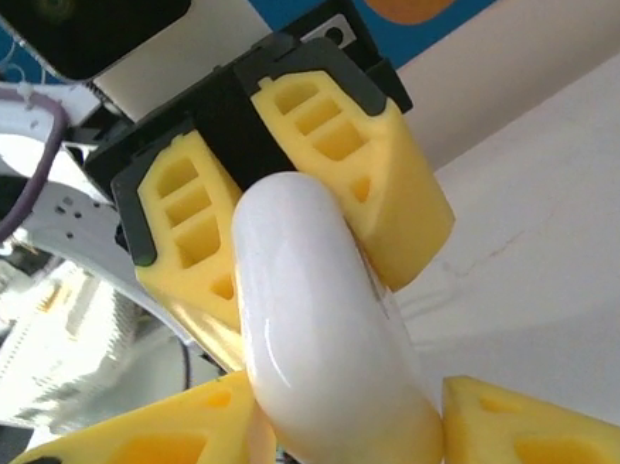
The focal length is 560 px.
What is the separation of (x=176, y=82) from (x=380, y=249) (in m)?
0.10

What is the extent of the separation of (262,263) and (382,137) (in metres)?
0.04

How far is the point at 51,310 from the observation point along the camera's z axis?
1.01 m

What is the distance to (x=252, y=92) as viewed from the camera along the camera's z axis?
142 mm

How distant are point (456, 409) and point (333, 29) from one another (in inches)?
4.96

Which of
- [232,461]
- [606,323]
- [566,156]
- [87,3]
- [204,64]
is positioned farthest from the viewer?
[566,156]

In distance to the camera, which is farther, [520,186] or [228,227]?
[520,186]

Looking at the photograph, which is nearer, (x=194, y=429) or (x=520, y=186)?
(x=194, y=429)

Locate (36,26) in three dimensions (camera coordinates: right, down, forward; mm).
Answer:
(-66, -50, 135)

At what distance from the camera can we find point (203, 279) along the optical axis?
113mm

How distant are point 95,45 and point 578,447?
138 millimetres

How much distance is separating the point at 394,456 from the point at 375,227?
0.04 metres

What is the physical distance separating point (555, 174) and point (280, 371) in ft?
1.93

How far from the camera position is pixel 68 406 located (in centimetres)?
90.5

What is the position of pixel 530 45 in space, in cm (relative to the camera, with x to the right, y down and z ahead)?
(29.3, -24.8, 70.5)

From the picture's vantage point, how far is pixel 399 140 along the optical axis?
4.46 inches

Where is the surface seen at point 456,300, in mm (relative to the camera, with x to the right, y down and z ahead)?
(150, 70, 562)

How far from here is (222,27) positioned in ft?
0.55

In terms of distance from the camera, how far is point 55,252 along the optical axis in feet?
1.55

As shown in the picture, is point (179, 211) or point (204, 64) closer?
point (179, 211)

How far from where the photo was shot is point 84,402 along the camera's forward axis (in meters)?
0.90

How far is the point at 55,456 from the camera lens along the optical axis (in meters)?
0.07

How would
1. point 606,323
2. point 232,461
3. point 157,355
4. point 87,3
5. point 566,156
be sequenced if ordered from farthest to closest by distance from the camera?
point 157,355 > point 566,156 > point 606,323 > point 87,3 > point 232,461
